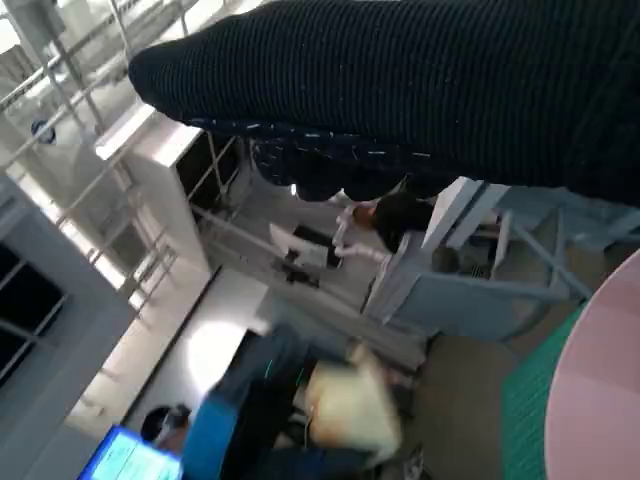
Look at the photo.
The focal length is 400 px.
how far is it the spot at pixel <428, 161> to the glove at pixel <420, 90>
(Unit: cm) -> Best guess: 1.2 cm.
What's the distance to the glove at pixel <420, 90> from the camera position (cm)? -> Around 6.4 cm.
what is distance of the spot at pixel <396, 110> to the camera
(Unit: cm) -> I'd say 6.6 cm.
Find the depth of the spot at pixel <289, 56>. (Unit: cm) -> Somewhere near 6.8 cm.
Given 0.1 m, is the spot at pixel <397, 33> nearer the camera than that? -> Yes
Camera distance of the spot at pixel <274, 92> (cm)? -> The depth is 7.1 cm.
